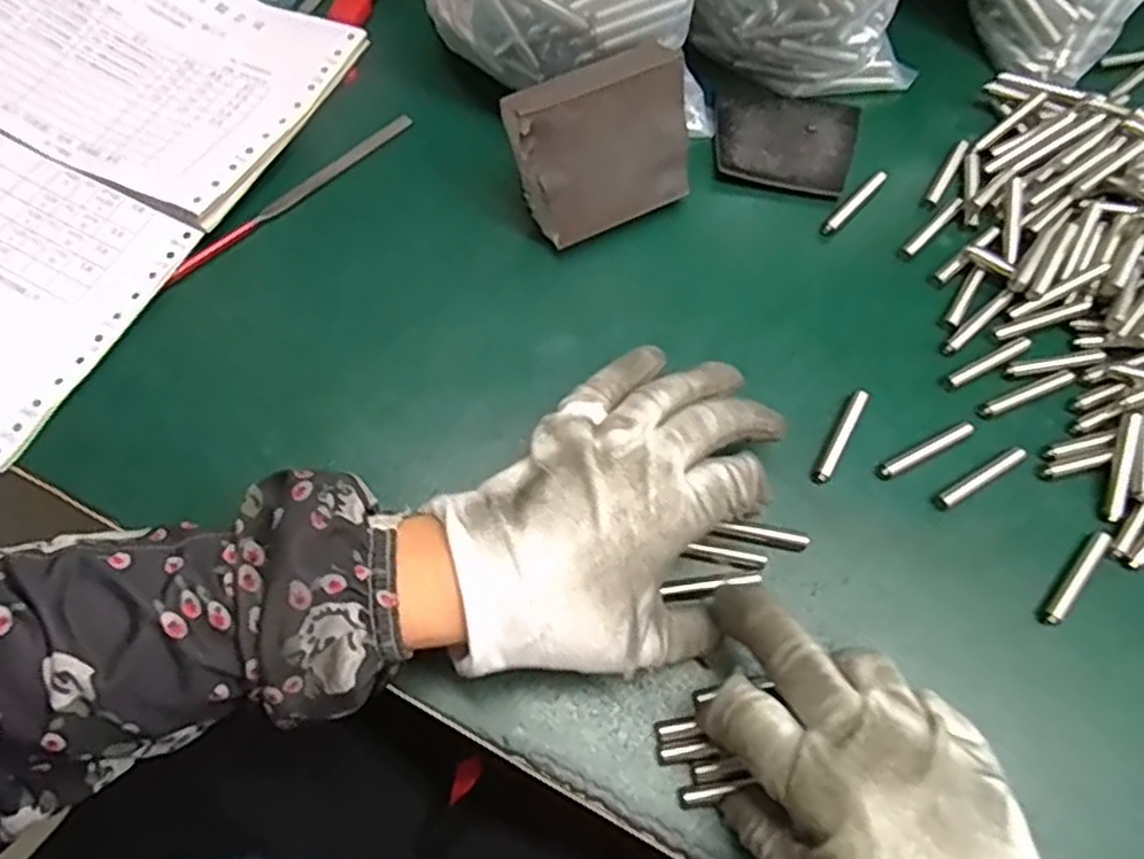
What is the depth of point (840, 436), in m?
0.344
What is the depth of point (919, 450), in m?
0.342
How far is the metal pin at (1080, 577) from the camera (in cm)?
32.7
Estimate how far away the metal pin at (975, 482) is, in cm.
34.3
